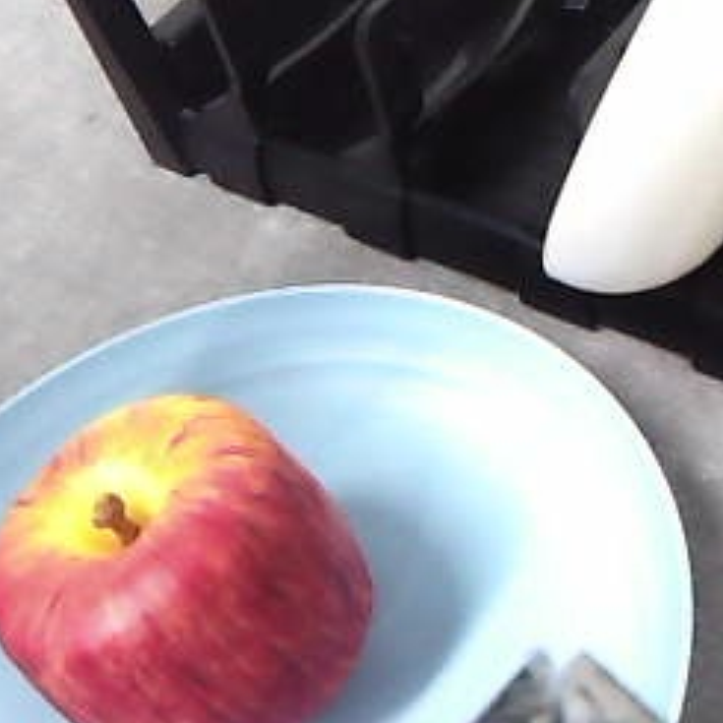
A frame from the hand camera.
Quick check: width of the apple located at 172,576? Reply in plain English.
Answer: The real width of the apple located at 172,576 is roughly 7.4 centimetres.
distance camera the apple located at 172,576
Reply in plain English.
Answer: The apple located at 172,576 lies at roughly 24.3 centimetres from the camera.
